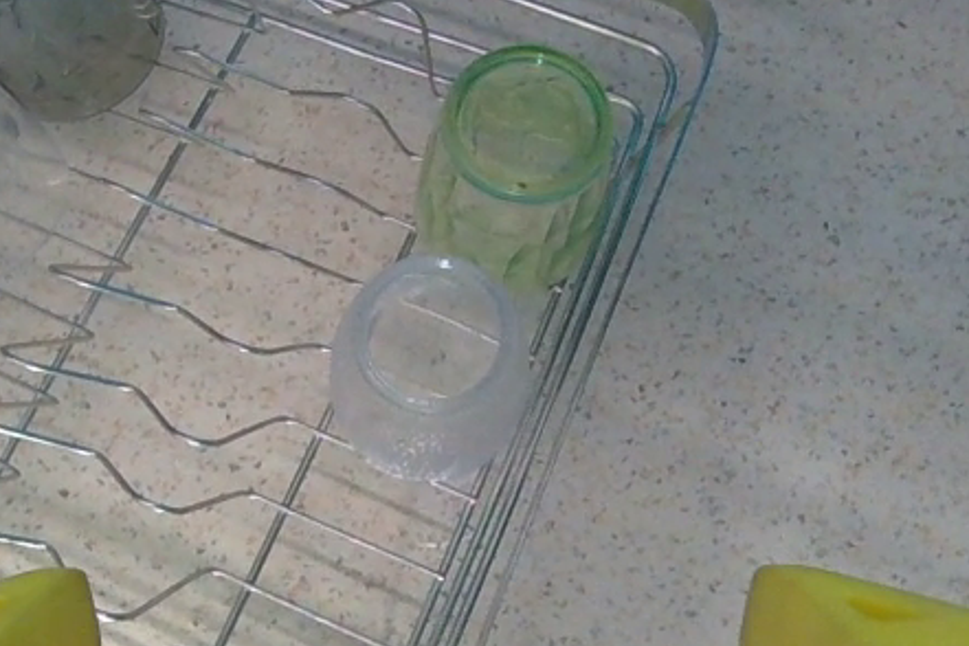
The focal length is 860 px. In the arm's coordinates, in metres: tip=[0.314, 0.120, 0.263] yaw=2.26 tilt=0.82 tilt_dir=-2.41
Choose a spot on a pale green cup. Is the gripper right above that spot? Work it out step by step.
Pale green cup: pixel (524, 161)
Where the gripper would land: (441, 612)
Error right in the picture ~ 0.030 m
Error up in the picture ~ 0.134 m
Picture right, in the arm's axes = (cos(yaw), sin(yaw)) = (cos(2.26), sin(2.26)) = (-0.636, 0.772)
Picture up, in the arm's axes = (-sin(yaw), cos(yaw)) = (-0.772, -0.636)
Move = error right * picture right + error up * picture up = 0.030 * (-0.636, 0.772) + 0.134 * (-0.772, -0.636) = (-0.123, -0.062) m
Target = tip + move = (0.314, 0.120) + (-0.123, -0.062) = (0.191, 0.058) m
Length of the move = sqrt((-0.123)**2 + (-0.062)**2) = 0.138 m
Lined up (within 0.02 m)? 0.138 >= 0.02, so no
